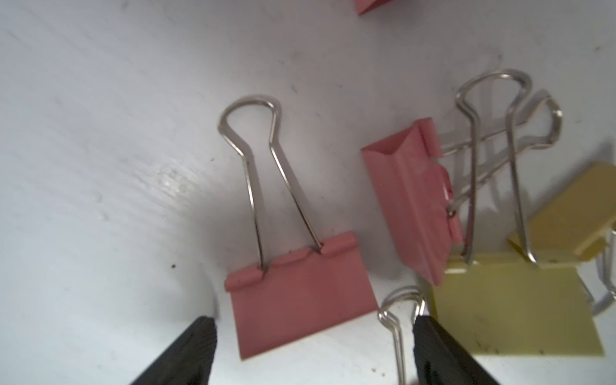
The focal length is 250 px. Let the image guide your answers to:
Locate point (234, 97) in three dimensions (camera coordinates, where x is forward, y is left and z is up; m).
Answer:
(0.081, 0.024, 0.029)

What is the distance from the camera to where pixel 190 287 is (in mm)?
99

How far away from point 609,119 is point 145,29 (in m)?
0.176

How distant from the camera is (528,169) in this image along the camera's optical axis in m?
0.103

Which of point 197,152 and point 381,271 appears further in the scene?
point 381,271

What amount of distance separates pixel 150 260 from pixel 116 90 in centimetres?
5.5

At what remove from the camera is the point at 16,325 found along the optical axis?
95 millimetres

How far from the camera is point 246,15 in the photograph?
0.244 ft

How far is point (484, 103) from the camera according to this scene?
0.301 ft

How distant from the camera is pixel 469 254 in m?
0.099

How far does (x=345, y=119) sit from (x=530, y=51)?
0.238ft

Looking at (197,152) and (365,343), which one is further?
(365,343)

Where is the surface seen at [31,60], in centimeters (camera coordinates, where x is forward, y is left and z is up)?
(7.1, 7.7, 3.5)

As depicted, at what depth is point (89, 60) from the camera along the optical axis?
0.239ft

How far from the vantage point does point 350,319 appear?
0.092 metres

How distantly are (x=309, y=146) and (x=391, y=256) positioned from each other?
5.7 cm

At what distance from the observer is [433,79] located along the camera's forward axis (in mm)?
87

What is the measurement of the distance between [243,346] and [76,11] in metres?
0.107

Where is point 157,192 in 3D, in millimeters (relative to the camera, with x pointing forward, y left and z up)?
(87, 51, 0)

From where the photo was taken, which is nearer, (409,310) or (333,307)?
(333,307)

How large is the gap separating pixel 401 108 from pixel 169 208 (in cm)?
8.8
